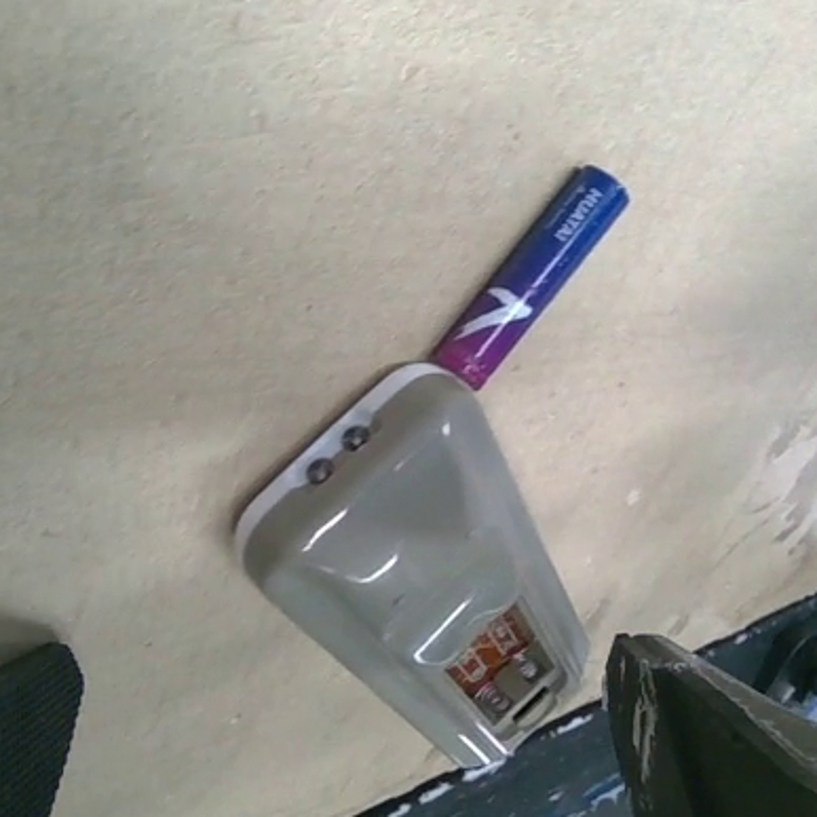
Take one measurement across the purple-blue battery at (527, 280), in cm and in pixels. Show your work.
Actual size ≈ 4.3 cm
Endpoints: (455, 373), (610, 175)
Size in the image = √((610 − 455)² + (373 − 175)²) = 251 px
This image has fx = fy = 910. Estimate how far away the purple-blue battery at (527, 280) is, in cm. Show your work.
Distance from the camera = focal length × actual size / size in the image = 910 × 4.3 / 251 = 15.6 cm
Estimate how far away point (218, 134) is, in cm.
11.4
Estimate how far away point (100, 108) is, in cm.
10.3
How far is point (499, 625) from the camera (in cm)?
19.5
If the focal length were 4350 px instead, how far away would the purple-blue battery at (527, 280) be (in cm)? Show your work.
Distance from the camera = focal length × actual size / size in the image = 4350 × 4.3 / 251 = 74.5 cm
